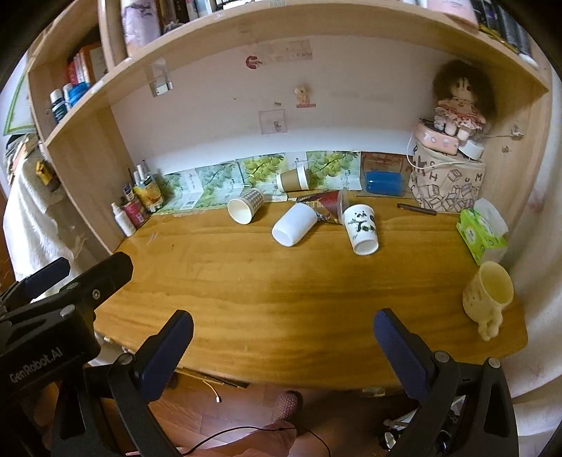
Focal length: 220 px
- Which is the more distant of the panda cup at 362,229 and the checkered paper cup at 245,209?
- Probably the checkered paper cup.
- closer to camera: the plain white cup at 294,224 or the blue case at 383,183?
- That's the plain white cup.
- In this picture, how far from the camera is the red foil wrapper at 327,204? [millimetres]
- 442 mm, roughly.
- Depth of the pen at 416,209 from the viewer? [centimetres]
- That's 47.6 cm.
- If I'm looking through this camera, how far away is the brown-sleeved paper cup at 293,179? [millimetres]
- 561 mm or so.
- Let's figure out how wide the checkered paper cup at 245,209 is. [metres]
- Best guess: 0.059 m.
